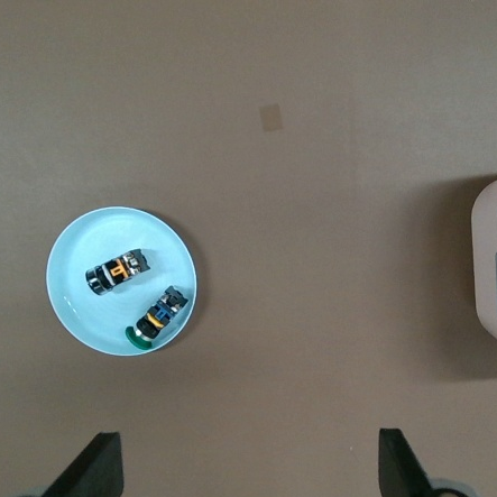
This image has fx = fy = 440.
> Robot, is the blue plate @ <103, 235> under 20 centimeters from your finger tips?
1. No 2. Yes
1
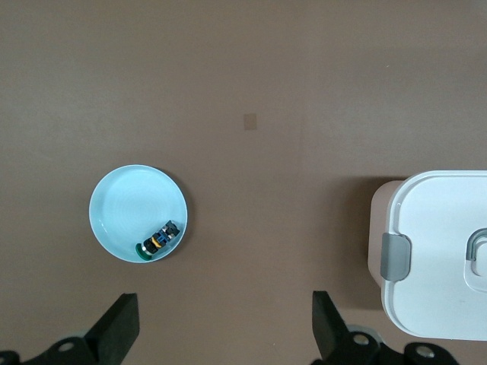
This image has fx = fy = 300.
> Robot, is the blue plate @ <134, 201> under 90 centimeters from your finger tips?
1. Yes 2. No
1
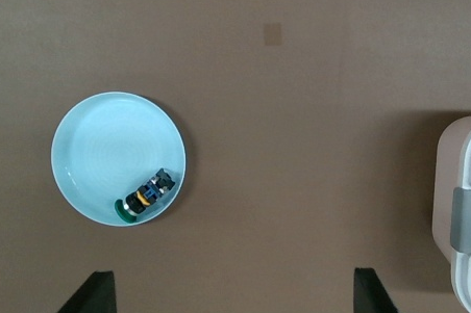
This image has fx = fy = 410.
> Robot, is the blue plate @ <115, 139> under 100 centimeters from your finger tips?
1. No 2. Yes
2
